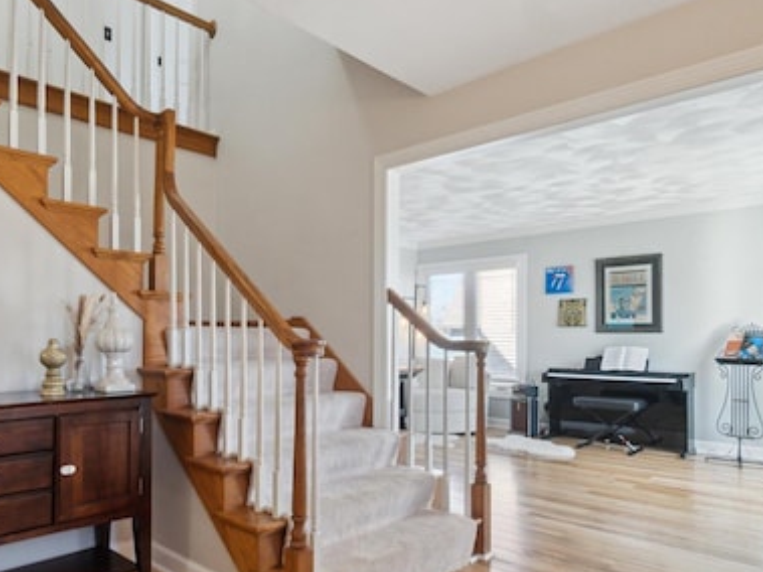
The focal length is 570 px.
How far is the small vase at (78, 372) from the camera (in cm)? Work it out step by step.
Edge pixels: (81, 344), (77, 393)
Actual size: about 23.2 cm
Size in the image = sqrt((81 - 77)^2 + (393 - 344)^2) = 49 px
Depth = focal length * actual size / size in the image = 570 * 23.2 / 49 = 269.9 cm
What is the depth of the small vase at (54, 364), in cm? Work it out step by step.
Edge pixels: (52, 338), (52, 398)
Actual size: about 25.3 cm
Size in the image = 398 - 338 = 60 px
Depth = focal length * actual size / size in the image = 570 * 25.3 / 60 = 240.3 cm
